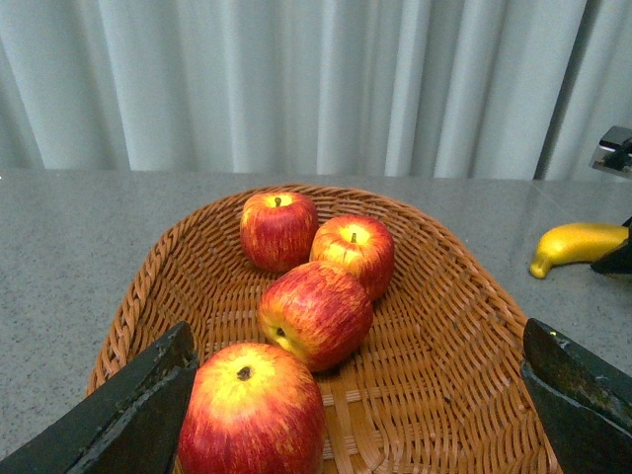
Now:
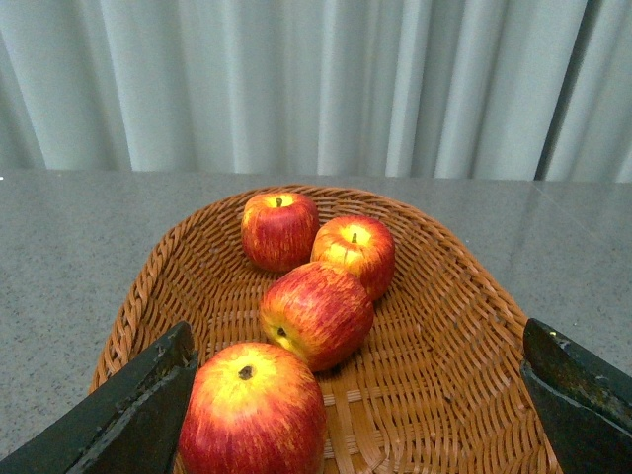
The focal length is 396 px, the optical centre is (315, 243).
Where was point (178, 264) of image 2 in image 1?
[176, 263]
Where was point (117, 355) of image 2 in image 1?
[114, 356]
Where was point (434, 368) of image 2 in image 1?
[433, 369]
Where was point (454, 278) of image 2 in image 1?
[454, 278]
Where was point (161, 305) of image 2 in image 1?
[159, 305]
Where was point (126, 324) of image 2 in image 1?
[124, 324]
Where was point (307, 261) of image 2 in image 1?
[306, 260]
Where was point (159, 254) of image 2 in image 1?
[157, 254]
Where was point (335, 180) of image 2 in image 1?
[334, 179]
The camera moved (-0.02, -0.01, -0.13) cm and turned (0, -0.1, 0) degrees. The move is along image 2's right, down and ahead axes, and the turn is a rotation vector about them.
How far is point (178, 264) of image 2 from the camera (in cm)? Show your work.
In image 1: (176, 263)
Lens distortion: small
With the camera's turn undone = (176, 263) rotated by (0, 0.1, 0) degrees = (177, 263)
Parallax in x = 177 - 178 = -1 px, too small to triangulate
Estimated depth ≈ 30.8 cm
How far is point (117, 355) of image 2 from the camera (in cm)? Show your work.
In image 1: (114, 356)
Lens distortion: small
With the camera's turn undone = (114, 356) rotated by (0, 0.1, 0) degrees = (115, 356)
Parallax in x = 115 - 117 = -2 px, too small to triangulate
Estimated depth ≈ 20.9 cm
